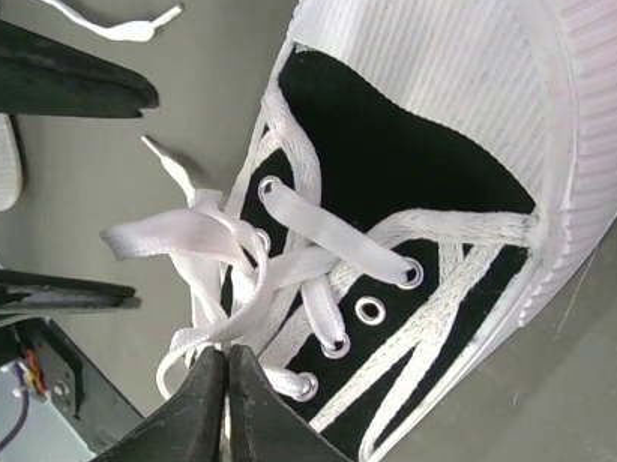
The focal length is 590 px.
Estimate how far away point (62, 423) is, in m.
0.573
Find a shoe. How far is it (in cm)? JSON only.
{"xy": [455, 123], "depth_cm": 13.3}
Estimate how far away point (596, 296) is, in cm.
16.5
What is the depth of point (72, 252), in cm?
39.7
